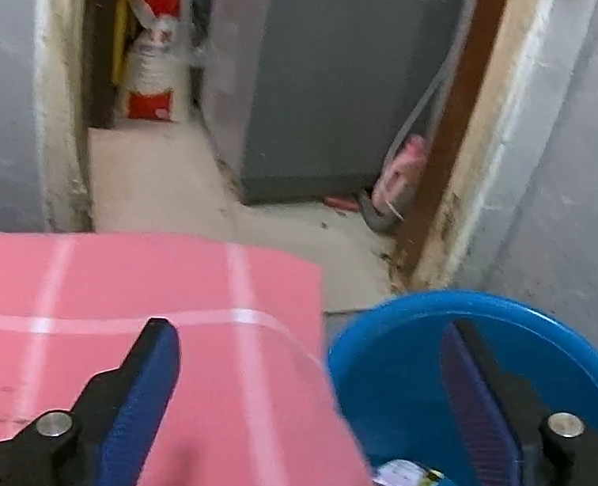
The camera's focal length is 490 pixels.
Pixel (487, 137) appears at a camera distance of 81.1 centimeters.
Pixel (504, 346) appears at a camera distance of 41.3 centimeters.
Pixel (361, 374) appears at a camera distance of 39.5 centimeters.
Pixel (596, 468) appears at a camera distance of 6.2 centimeters.
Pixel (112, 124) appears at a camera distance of 144.0 centimeters.
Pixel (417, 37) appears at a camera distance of 105.2 centimeters.
